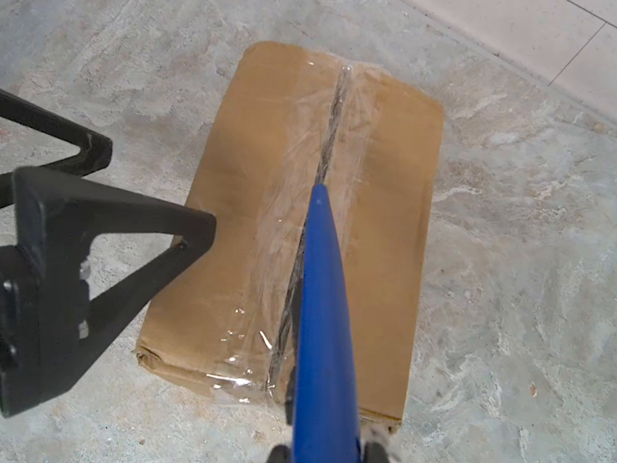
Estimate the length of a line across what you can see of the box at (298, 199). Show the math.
Real span ≈ 18.3 cm
Edge pixels: (266, 403), (321, 53)
Span in pixels = sqrt((321 - 266)^2 + (403 - 53)^2) = 354 px
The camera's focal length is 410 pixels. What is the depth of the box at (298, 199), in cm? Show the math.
Depth = focal length * real span / span in pixels = 410 * 18.3 / 354 = 21.2 cm
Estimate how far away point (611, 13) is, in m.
0.416
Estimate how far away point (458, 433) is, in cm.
34.7
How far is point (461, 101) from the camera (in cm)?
45.7
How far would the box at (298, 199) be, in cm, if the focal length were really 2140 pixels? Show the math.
Depth = focal length * real span / span in pixels = 2140 * 18.3 / 354 = 110.6 cm
